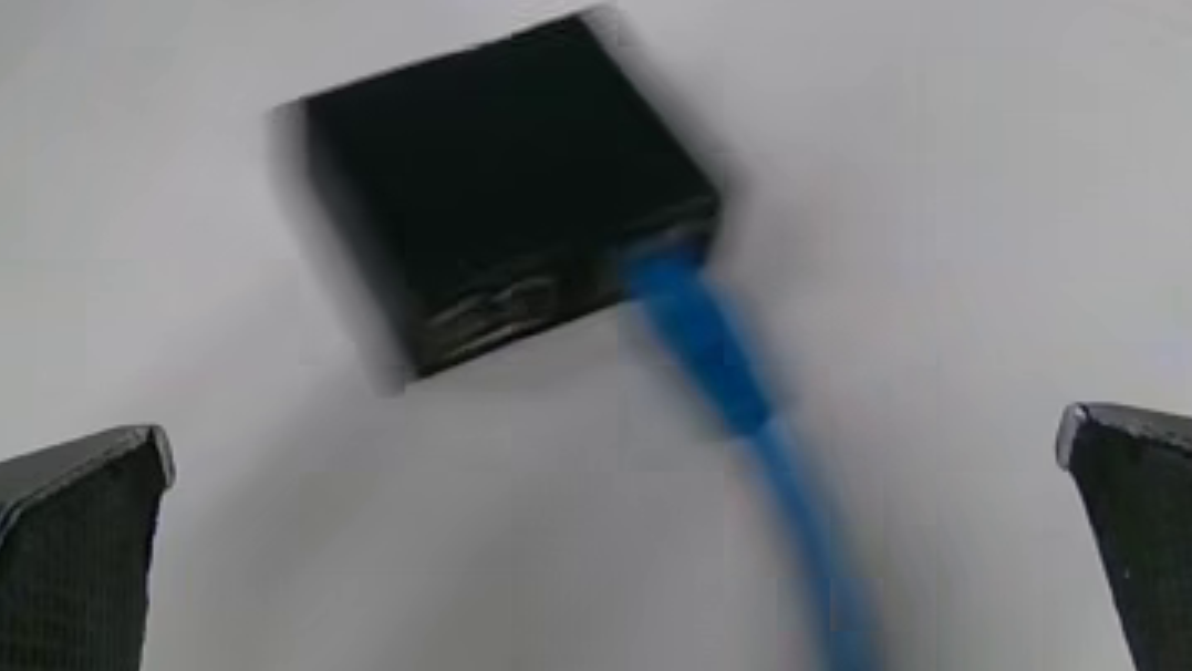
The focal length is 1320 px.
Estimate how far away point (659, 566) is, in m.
0.17
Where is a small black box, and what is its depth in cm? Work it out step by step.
Pixel: (486, 177)
Edge pixels: (347, 244), (664, 123)
Apparent span = √((664 − 347)² + (244 − 123)²) = 339 px
True span ≈ 5.1 cm
Depth = focal length × true span ÷ apparent span = 1320 × 5.1 ÷ 339 = 19.9 cm
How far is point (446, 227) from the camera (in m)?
0.18
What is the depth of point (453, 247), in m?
0.18
